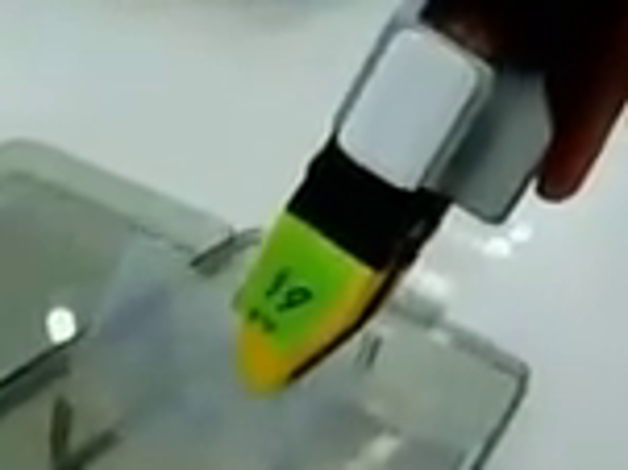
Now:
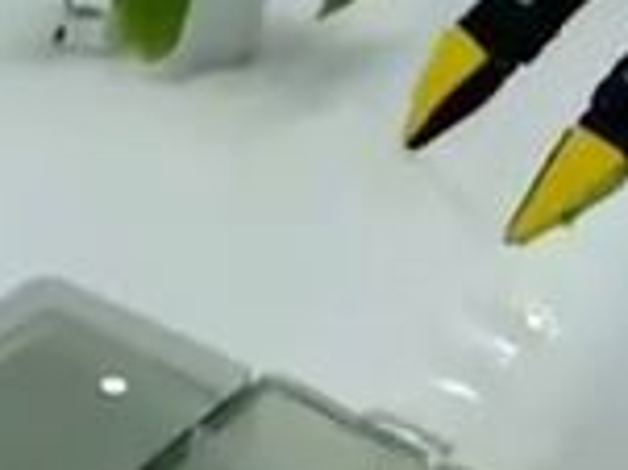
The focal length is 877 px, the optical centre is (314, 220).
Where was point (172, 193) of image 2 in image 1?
[148, 85]
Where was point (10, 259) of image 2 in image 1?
out of view
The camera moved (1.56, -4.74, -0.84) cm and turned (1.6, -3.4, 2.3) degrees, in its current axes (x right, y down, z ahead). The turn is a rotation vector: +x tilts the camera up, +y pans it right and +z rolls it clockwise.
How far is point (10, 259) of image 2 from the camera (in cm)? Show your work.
Same point in image 1: out of view, so can't triangulate
Depth by eye ~ 44.7 cm
